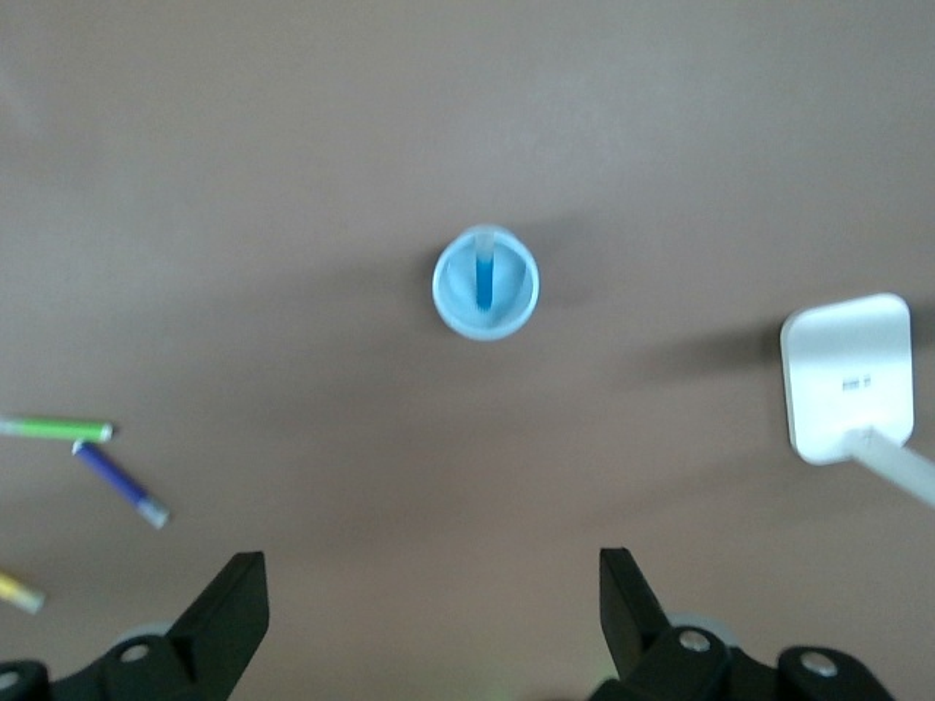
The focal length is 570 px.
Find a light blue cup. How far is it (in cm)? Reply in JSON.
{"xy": [459, 317], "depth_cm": 51.1}
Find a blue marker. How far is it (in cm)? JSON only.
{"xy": [148, 507], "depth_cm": 65.4}
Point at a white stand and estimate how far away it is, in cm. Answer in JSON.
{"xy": [845, 351], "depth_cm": 56.0}
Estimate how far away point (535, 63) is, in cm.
51.8
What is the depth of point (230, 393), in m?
0.621
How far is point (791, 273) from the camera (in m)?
0.560
